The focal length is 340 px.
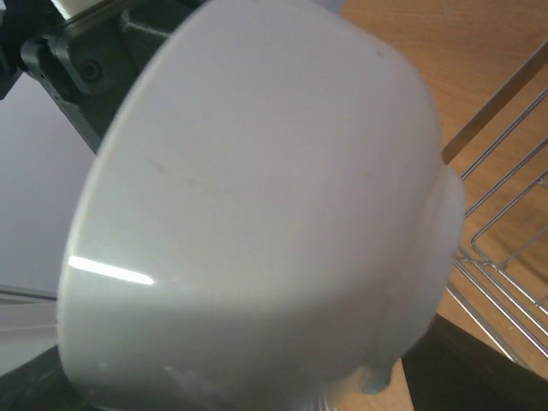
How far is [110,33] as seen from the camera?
11.9 cm

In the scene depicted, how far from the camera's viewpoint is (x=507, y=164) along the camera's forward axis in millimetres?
274

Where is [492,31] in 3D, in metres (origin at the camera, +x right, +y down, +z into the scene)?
(0.214, -0.166, 0.322)

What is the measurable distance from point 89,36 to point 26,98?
1.495 feet

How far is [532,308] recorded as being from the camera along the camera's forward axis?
23.3 centimetres

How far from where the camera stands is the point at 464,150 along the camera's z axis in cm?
30.5

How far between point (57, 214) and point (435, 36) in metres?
0.625

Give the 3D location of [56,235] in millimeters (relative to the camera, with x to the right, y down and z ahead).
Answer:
(-385, 57, 598)

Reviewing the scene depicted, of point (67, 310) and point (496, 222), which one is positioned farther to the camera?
point (496, 222)

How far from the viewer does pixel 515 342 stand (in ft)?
0.768

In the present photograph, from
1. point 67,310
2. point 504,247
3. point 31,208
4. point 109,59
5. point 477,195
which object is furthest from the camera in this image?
point 31,208

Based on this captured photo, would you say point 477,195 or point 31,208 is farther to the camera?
point 31,208

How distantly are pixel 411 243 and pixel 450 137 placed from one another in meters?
0.309

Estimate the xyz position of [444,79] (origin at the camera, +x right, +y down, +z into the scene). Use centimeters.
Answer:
(17.9, -12.8, 34.5)

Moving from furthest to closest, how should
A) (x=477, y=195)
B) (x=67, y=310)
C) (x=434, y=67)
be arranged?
(x=434, y=67) > (x=477, y=195) > (x=67, y=310)

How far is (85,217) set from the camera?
45 mm

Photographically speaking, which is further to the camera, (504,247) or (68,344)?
(504,247)

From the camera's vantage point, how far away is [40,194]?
1.799 feet

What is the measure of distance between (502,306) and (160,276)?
27.7 cm

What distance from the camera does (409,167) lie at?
54mm

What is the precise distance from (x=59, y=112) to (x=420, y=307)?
1.874 ft

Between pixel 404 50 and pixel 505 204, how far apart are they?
0.748ft

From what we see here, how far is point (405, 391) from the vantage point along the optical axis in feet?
0.914
